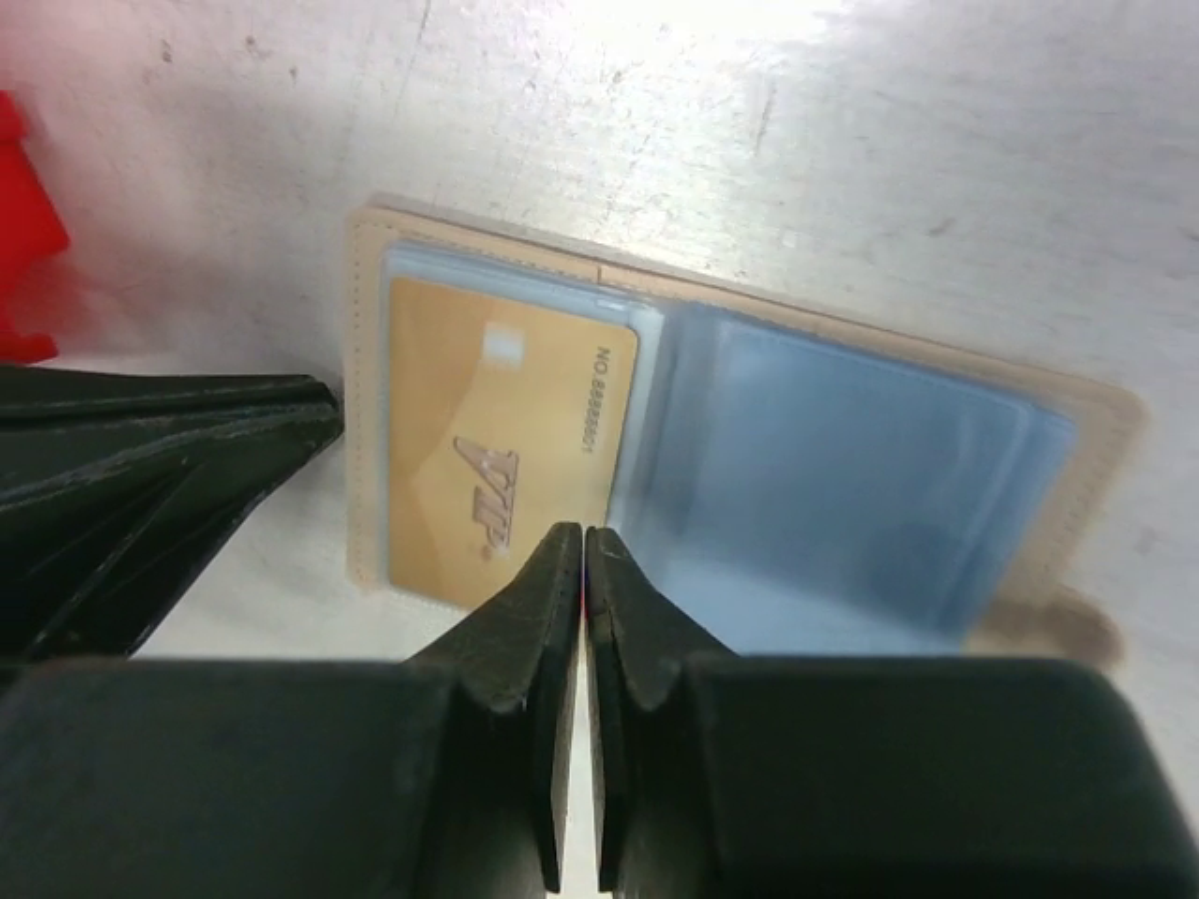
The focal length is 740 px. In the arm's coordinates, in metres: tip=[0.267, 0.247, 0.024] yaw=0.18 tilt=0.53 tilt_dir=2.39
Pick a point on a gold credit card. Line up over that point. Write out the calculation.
Gold credit card: pixel (510, 392)
Where the gripper would land: (607, 500)
Offset right in the image ≈ -0.021 m
Offset up in the image ≈ 0.023 m
Image right, in the arm's axes = (cos(yaw), sin(yaw)) = (cos(0.18), sin(0.18)) = (0.984, 0.179)
Image up, in the arm's axes = (-sin(yaw), cos(yaw)) = (-0.179, 0.984)
Move = offset right × image right + offset up × image up = -0.021 × (0.984, 0.179) + 0.023 × (-0.179, 0.984) = (-0.025, 0.019) m
Target = tip + move = (0.267, 0.247) + (-0.025, 0.019) = (0.242, 0.266) m
Length of the move = √((-0.025)² + 0.019²) = 0.031 m
Lined up before the move (within 0.02 m)? 0.031 ≥ 0.02, so no
